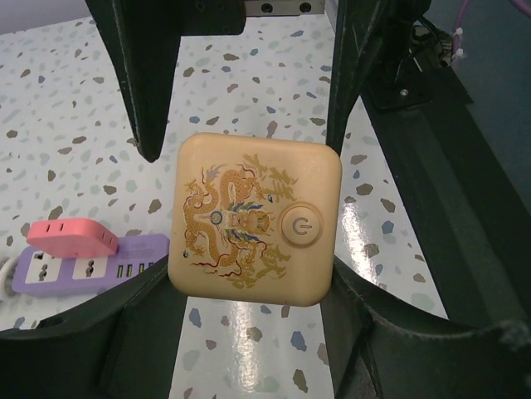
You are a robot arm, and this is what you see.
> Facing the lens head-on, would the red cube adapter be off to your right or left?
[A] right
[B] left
A
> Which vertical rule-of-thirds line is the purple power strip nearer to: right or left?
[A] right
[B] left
B
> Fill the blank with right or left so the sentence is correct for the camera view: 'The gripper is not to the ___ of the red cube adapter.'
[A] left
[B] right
A
